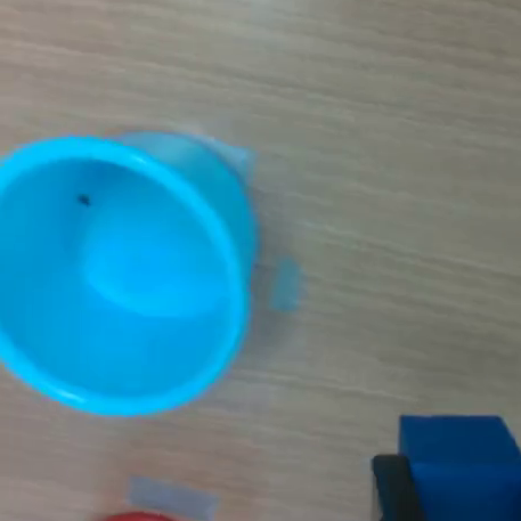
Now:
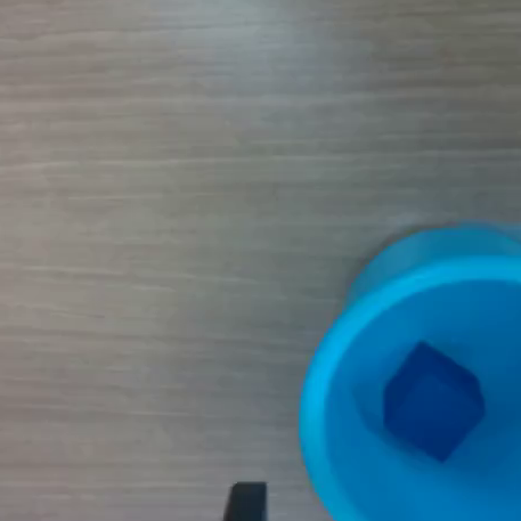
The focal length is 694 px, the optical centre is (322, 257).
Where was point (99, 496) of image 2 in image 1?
out of view
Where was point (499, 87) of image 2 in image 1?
[219, 19]
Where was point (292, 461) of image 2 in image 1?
hidden
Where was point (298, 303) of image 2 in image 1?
hidden
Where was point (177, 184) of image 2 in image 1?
out of view
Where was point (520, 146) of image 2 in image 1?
[233, 75]
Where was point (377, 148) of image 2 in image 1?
[114, 52]
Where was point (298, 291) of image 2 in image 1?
hidden
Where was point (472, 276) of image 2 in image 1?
[98, 156]
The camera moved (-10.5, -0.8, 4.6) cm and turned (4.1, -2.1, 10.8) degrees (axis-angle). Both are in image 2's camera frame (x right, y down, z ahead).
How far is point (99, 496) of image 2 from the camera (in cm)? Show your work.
Match in image 1: out of view, so can't triangulate
Depth by eye ≈ 29.2 cm
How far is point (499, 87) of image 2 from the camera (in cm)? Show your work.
Match in image 1: (219, 19)
Lens distortion: small
Without the rotation = (219, 19) rotated by (-4.1, 2.1, -10.8) degrees = (210, 95)
Disparity in x = 210 - 499 = -289 px
Pixels from centre = 210 - 322 = -112 px
Depth = (focal length × move right - pixels from centre × move ahead) / disparity = (694 × (-10.5) - (-112) × 4.6) / (-289) = (-7287 - (-515.2)) / (-289) = -6771.8 / (-289) = 23.4 cm
